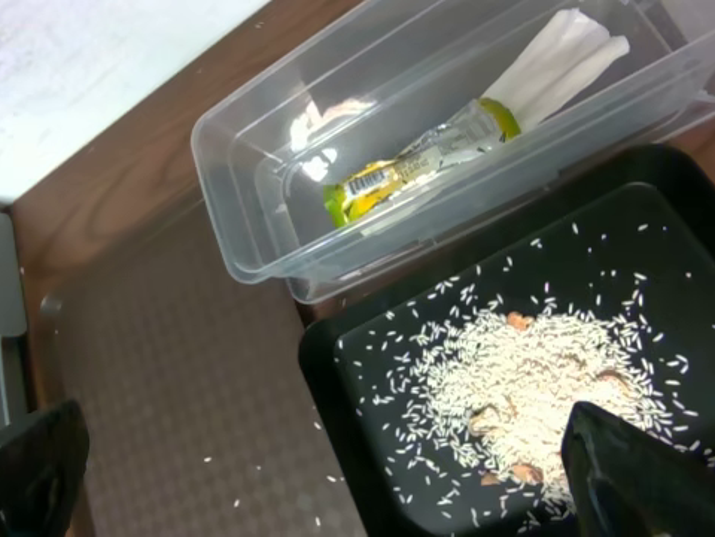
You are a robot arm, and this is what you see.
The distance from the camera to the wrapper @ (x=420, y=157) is 32.4 centimeters.
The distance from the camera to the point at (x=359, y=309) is 36.5 centimeters.
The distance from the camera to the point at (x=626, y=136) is 32.2 centimeters.
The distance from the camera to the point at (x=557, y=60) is 32.2 centimeters.
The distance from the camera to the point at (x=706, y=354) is 29.3 centimeters.
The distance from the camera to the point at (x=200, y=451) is 40.6 centimeters.
